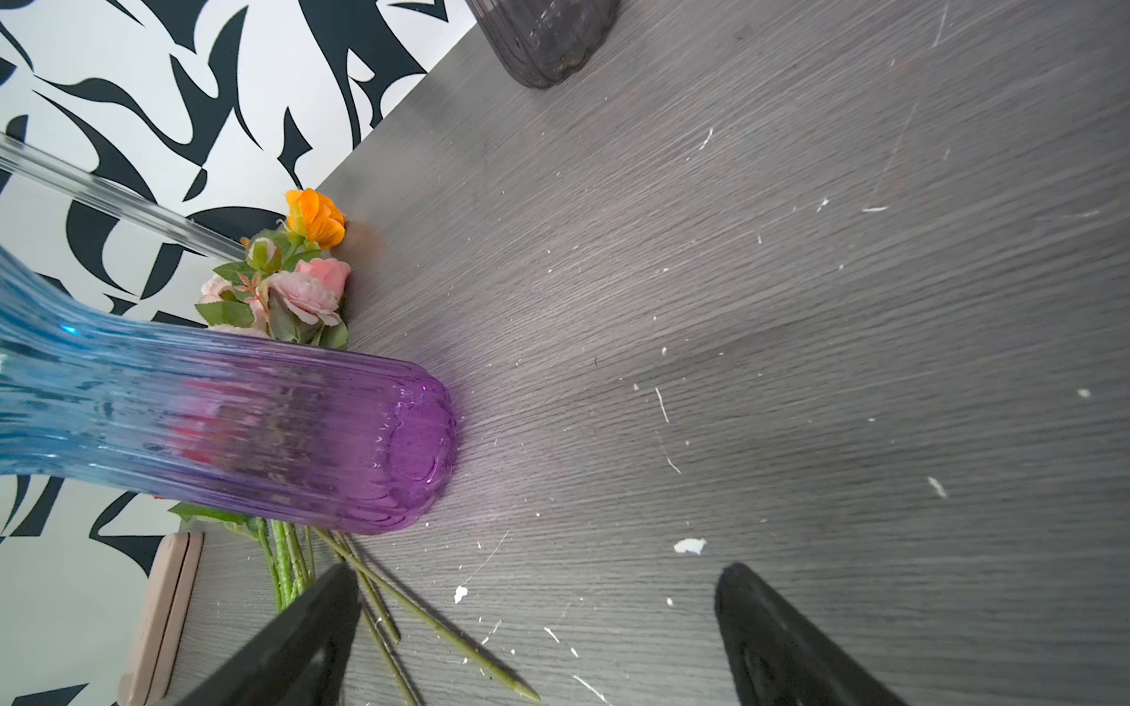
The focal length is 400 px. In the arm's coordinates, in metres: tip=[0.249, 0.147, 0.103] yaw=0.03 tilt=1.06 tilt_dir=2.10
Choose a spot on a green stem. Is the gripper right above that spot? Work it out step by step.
Green stem: pixel (418, 611)
Where the gripper would land: (686, 562)
Offset right in the picture: about -0.167 m
Offset up in the picture: about -0.030 m
Picture right, in the arm's axes = (cos(yaw), sin(yaw)) = (cos(0.03), sin(0.03)) = (1.000, 0.030)
Picture up, in the arm's axes = (-sin(yaw), cos(yaw)) = (-0.030, 1.000)
Move = offset right * picture right + offset up * picture up = -0.167 * (1.000, 0.030) + (-0.030) * (-0.030, 1.000) = (-0.166, -0.035) m
Goal = tip + move = (0.249, 0.147) + (-0.166, -0.035) = (0.083, 0.112) m
Distance to move = sqrt((-0.166)^2 + (-0.035)^2) = 0.170 m
Lined up (within 0.02 m)? 0.170 >= 0.02, so no
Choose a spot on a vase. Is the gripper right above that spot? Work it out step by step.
Vase: pixel (292, 432)
Where the gripper would land: (686, 562)
Offset right in the picture: about -0.159 m
Offset up in the picture: about 0.056 m
Picture right, in the arm's axes = (cos(yaw), sin(yaw)) = (cos(0.03), sin(0.03)) = (1.000, 0.030)
Picture up, in the arm's axes = (-sin(yaw), cos(yaw)) = (-0.030, 1.000)
Move = offset right * picture right + offset up * picture up = -0.159 * (1.000, 0.030) + 0.056 * (-0.030, 1.000) = (-0.161, 0.051) m
Goal = tip + move = (0.249, 0.147) + (-0.161, 0.051) = (0.088, 0.198) m
Distance to move = sqrt((-0.161)^2 + 0.051^2) = 0.169 m
Lined up (within 0.02 m)? 0.169 >= 0.02, so no
